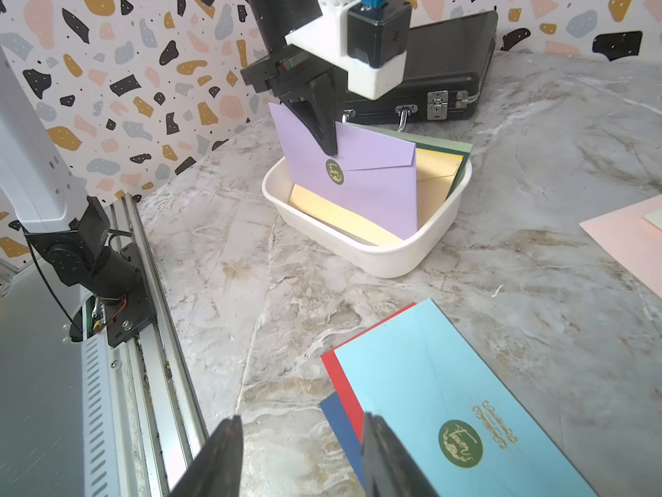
[request] Were the photo reflected across its horizontal midline, where would the green round seal at column 460, row 441 end up, right or left?
[reply] right
[request] On a centred gripper, which side is a bumper pad against the green round seal at column 460, row 441 least needed, left or right?
[reply] left
[request] Treated as a south-up map, would the green round seal at column 460, row 441 lie to the north of the lilac envelope at column 377, row 190?
[reply] yes
